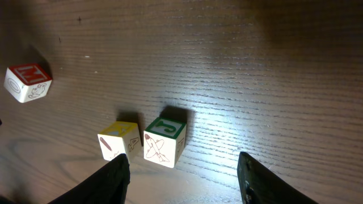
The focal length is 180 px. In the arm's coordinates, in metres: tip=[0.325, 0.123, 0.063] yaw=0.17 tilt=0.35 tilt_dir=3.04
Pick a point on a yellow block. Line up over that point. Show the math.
Yellow block: at (120, 142)
Where the gripper would land: (208, 114)
Error right in the picture ~ -0.076 m
Error up in the picture ~ -0.030 m
Picture right, in the arm's axes = (cos(yaw), sin(yaw)) = (cos(0.17), sin(0.17)) = (0.986, 0.169)
Picture up, in the arm's axes = (-sin(yaw), cos(yaw)) = (-0.169, 0.986)
Move = error right * picture right + error up * picture up = -0.076 * (0.986, 0.169) + (-0.030) * (-0.169, 0.986) = (-0.070, -0.042) m
New position = tip + move = (0.325, 0.123) + (-0.070, -0.042) = (0.255, 0.081) m
Distance to move = sqrt((-0.070)**2 + (-0.042)**2) = 0.082 m
Lined up already (within 0.02 m)? 0.082 >= 0.02, so no
